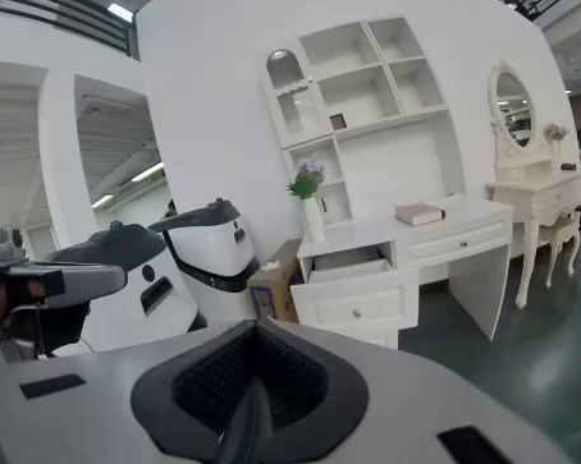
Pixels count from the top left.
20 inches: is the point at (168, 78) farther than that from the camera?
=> Yes.
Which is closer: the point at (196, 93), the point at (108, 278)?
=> The point at (108, 278).
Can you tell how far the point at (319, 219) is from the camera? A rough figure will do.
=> ~35 inches.
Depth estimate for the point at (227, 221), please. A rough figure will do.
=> ~41 inches.
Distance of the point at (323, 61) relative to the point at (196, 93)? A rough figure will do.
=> ~39 inches.
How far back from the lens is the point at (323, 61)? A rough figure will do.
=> ~41 inches.
